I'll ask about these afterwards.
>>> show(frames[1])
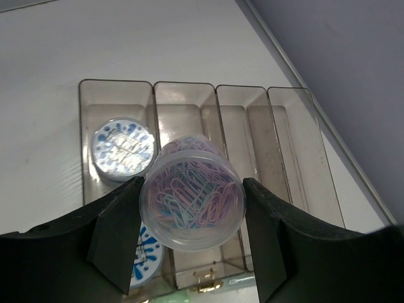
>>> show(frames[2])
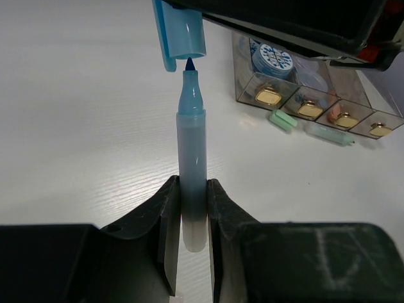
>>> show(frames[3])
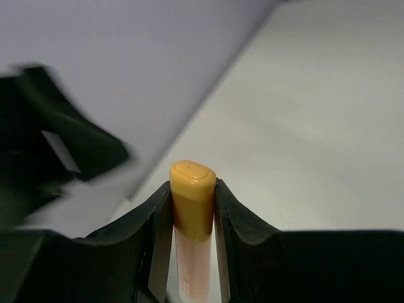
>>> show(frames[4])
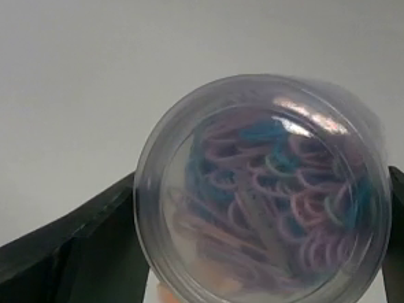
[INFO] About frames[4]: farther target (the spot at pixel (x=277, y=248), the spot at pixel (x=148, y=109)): spot at pixel (x=148, y=109)
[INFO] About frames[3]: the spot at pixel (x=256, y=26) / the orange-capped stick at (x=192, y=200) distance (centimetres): 72.6
